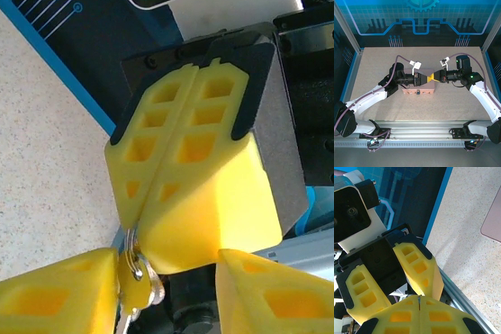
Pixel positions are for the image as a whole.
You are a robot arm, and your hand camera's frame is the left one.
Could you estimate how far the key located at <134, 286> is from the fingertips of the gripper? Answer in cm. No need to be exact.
It's 1 centimetre.
